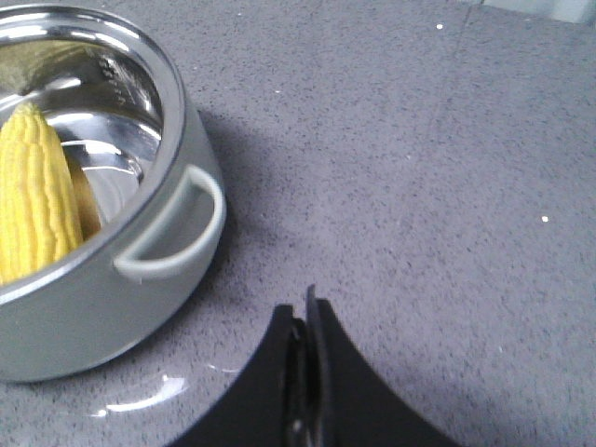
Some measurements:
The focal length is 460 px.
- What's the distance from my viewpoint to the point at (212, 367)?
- Looks like 32.9 cm.
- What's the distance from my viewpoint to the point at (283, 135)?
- Looks like 43.8 cm.
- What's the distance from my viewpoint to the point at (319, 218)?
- Looks like 38.9 cm.
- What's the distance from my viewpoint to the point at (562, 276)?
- Looks like 35.4 cm.
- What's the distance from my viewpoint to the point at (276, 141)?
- Looks like 43.5 cm.
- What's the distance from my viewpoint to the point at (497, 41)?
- Looks like 49.2 cm.
